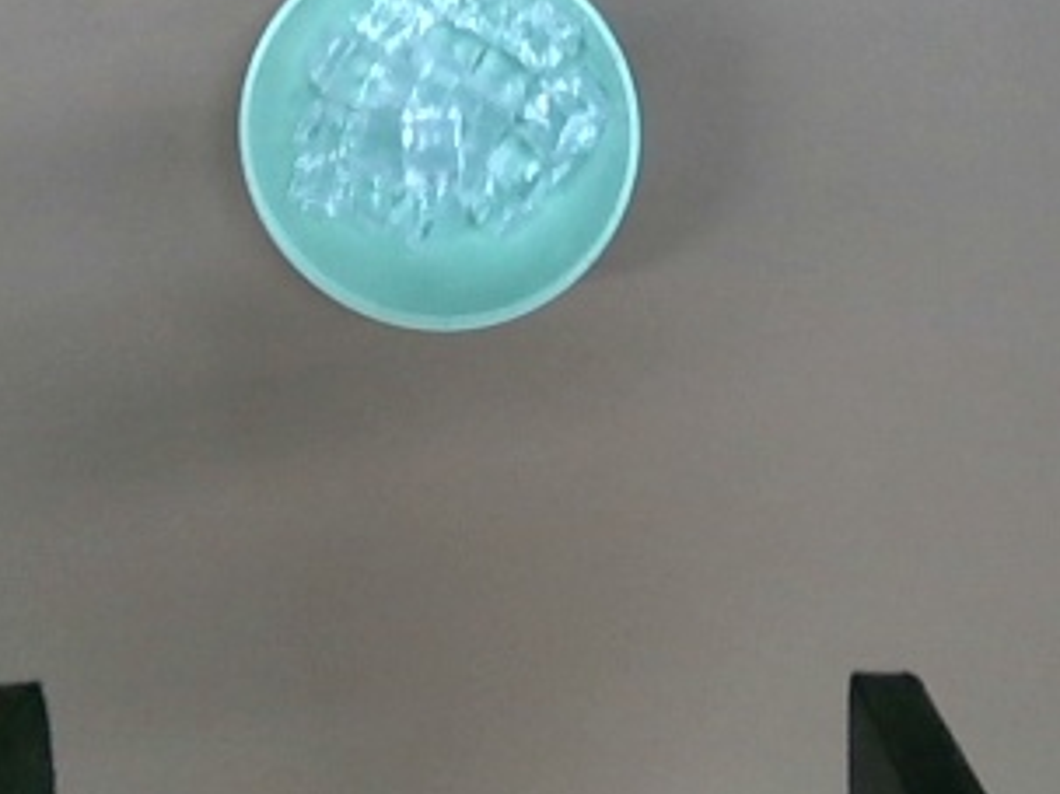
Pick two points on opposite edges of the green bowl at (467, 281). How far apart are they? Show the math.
Real span ≈ 13.5 cm
Opposite edges: (239, 132), (638, 132)
Apparent span = 638 - 239 = 399 px
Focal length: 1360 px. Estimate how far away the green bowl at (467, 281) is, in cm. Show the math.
Depth = focal length * real span / apparent span = 1360 * 13.5 / 399 = 46.0 cm
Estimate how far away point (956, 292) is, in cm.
51.5
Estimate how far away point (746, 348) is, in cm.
52.3
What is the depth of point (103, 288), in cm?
52.7
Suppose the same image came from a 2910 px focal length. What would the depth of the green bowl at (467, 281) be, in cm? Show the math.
Depth = focal length * real span / apparent span = 2910 * 13.5 / 399 = 98.5 cm
